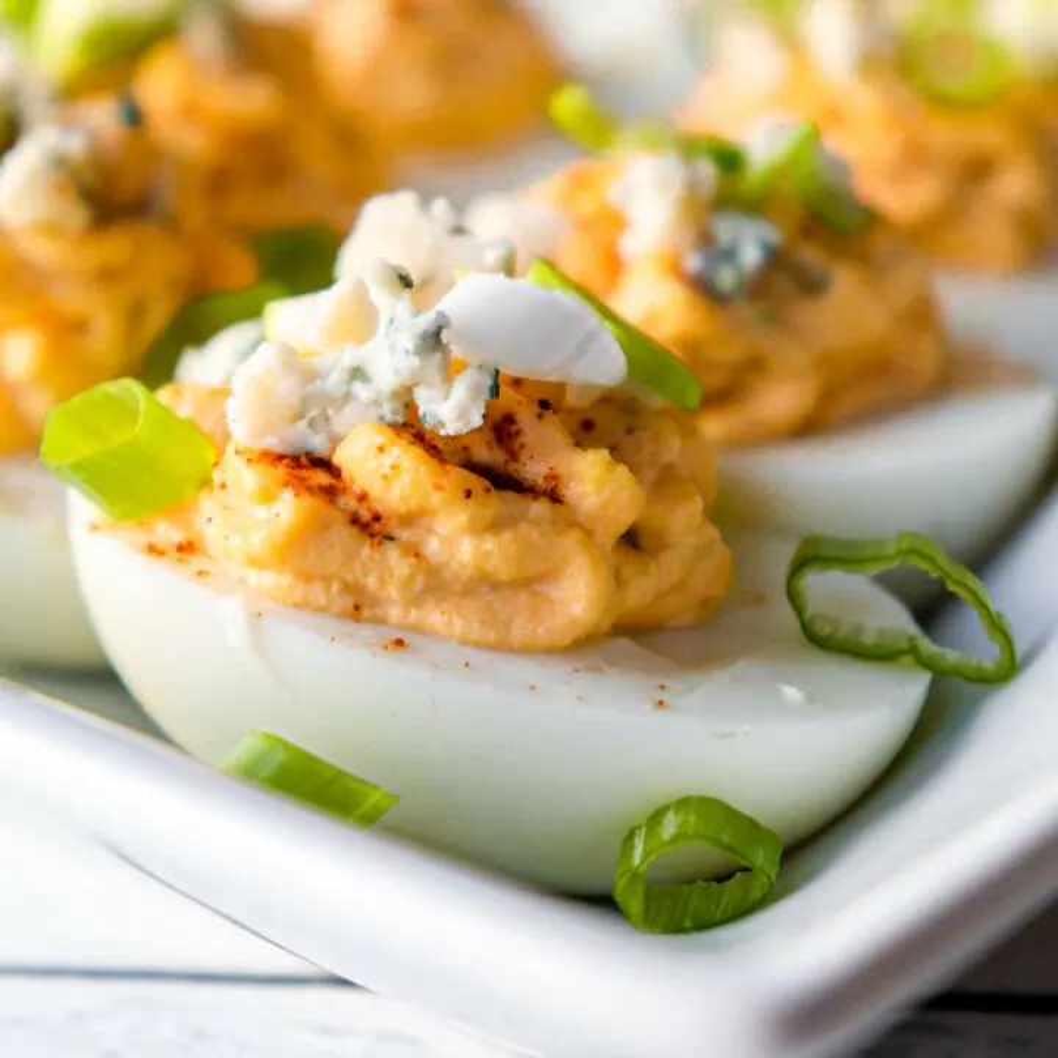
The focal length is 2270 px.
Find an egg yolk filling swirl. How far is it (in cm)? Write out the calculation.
Pixel: (445, 487)
Edges: (163, 398), (728, 553)
Span in pixels = √((728 − 163)² + (553 − 398)²) = 586 px
Real span ≈ 3.4 cm
Distance from the camera = focal length × real span / span in pixels = 2270 × 3.4 / 586 = 13.2 cm
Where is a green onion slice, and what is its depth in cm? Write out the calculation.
Pixel: (898, 638)
Edges: (789, 565), (1016, 653)
Span in pixels = √((1016 − 789)² + (653 − 565)²) = 243 px
Real span ≈ 1.5 cm
Distance from the camera = focal length × real span / span in pixels = 2270 × 1.5 / 243 = 14.0 cm
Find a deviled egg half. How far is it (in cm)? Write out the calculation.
Pixel: (476, 572)
Edges: (72, 403), (888, 756)
Span in pixels = √((888 − 72)² + (756 − 403)²) = 889 px
Real span ≈ 5.3 cm
Distance from the camera = focal length × real span / span in pixels = 2270 × 5.3 / 889 = 13.5 cm
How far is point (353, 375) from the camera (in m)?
0.13
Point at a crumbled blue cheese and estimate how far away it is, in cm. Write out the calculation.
Pixel: (357, 379)
Edges: (228, 415), (490, 371)
Span in pixels = √((490 − 228)² + (415 − 371)²) = 266 px
Real span ≈ 1.6 cm
Distance from the camera = focal length × real span / span in pixels = 2270 × 1.6 / 266 = 13.7 cm
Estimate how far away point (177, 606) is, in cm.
13.6
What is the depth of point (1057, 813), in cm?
11.6
